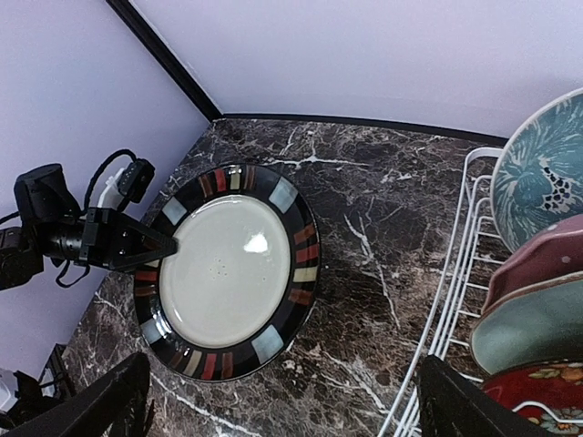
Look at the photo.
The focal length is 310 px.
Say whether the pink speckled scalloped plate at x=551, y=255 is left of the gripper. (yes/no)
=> No
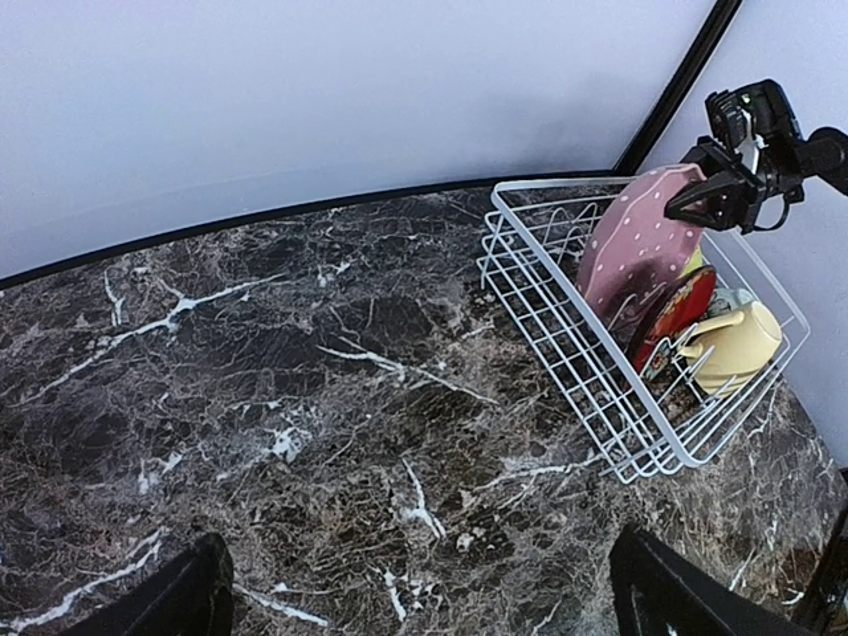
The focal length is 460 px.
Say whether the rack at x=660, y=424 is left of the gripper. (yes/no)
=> No
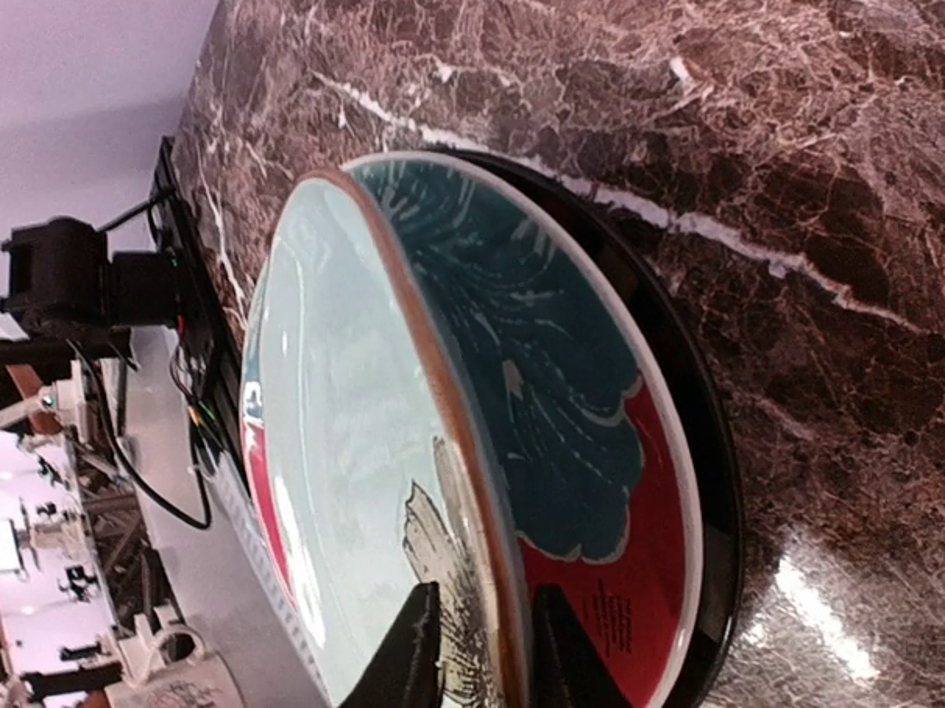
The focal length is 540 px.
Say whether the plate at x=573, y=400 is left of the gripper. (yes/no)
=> No
